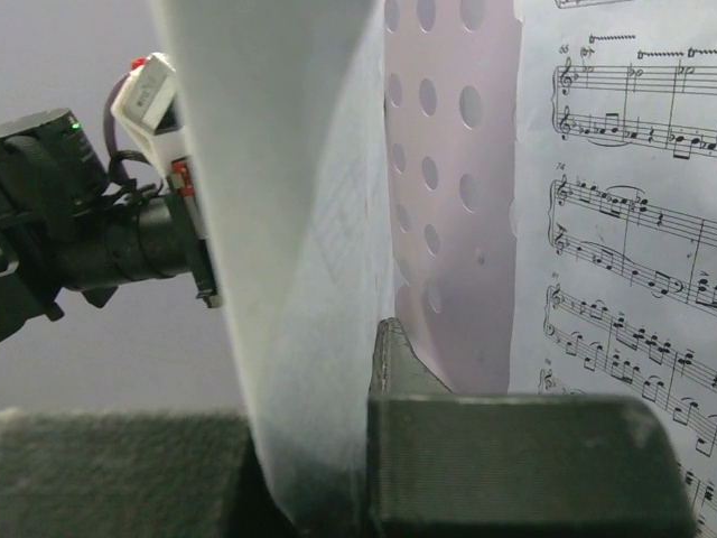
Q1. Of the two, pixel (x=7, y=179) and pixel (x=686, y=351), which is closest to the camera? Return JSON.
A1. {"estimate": "pixel (x=686, y=351)"}

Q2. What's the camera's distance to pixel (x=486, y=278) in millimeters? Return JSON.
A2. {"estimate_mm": 238}

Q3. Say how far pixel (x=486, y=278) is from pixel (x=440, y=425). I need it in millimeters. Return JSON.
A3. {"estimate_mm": 214}

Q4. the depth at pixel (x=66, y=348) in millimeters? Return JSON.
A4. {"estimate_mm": 749}

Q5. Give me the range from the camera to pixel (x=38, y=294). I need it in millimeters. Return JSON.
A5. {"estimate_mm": 338}

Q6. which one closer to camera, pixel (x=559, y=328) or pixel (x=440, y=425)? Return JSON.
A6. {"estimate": "pixel (x=440, y=425)"}

